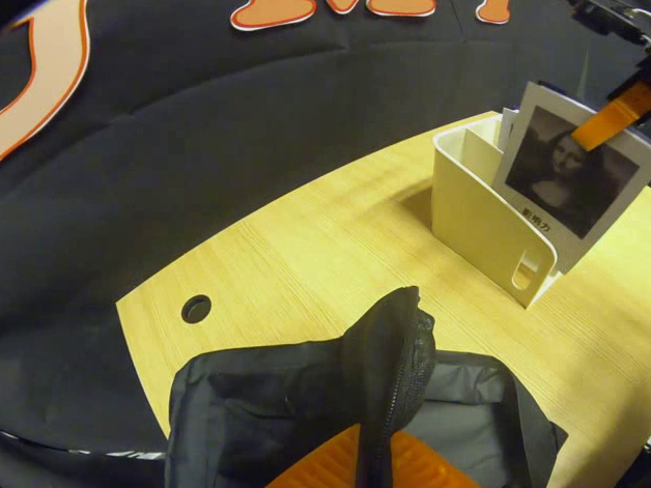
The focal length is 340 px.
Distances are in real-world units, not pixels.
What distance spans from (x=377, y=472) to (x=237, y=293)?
0.451 meters

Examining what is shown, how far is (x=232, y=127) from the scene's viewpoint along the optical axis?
1.561 feet

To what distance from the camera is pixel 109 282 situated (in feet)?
1.688

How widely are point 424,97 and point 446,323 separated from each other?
555mm

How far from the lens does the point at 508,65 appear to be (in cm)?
60.7

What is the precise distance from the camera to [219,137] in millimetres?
473

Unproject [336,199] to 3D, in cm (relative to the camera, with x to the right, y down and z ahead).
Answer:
(2.0, -9.9, 64.1)

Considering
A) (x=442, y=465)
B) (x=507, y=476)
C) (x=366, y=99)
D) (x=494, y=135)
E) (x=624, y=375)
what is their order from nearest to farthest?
1. (x=442, y=465)
2. (x=507, y=476)
3. (x=624, y=375)
4. (x=494, y=135)
5. (x=366, y=99)

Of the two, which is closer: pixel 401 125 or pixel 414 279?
pixel 414 279

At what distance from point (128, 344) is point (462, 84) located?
925 mm

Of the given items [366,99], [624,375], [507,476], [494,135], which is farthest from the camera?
[366,99]

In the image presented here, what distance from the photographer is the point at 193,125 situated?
1.416 ft

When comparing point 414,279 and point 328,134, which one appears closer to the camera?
point 414,279

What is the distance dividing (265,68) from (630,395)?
2.480ft

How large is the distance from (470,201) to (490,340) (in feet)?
0.709

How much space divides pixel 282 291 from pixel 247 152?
0.267 meters

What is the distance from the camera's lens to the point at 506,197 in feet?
1.245

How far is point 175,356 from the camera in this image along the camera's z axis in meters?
0.441

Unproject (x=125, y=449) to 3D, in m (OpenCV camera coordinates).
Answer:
(-0.581, 0.586, 0.619)

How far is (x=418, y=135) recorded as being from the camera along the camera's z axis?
75.1 centimetres

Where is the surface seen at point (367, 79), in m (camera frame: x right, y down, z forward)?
(0.064, -0.348, 0.538)

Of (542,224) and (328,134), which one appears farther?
(328,134)

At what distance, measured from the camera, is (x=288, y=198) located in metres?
0.665
